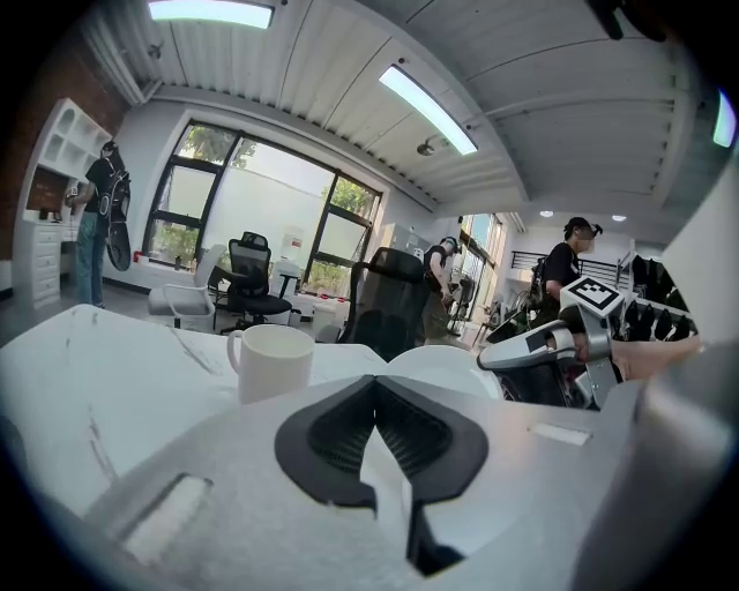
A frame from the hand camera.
Input: From this vantage point, how far off is the spot at (x=422, y=209)?
[A] 3.35 metres [B] 7.21 metres
Output: [A]
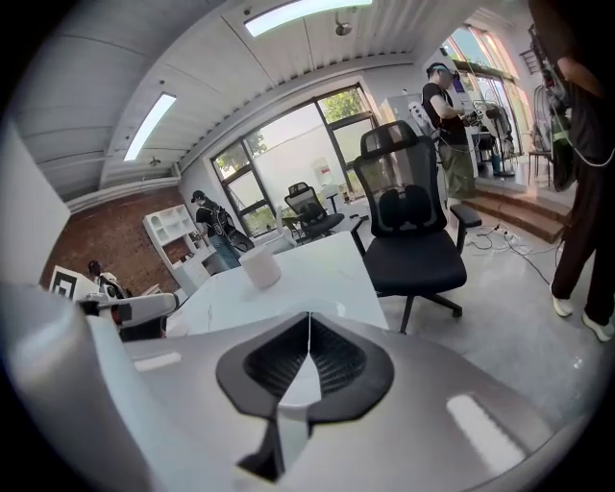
Input: From this vantage point, how far off is the spot at (x=365, y=256)?
[A] 0.81 metres [B] 1.22 metres
Output: [A]
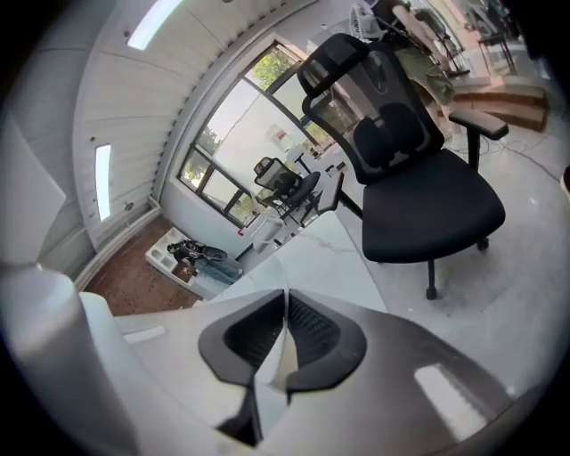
Input: From this vantage point, how far off is the spot at (x=341, y=155)?
[A] 2.65 metres [B] 4.12 metres [C] 1.10 metres [D] 1.71 metres
Output: [D]
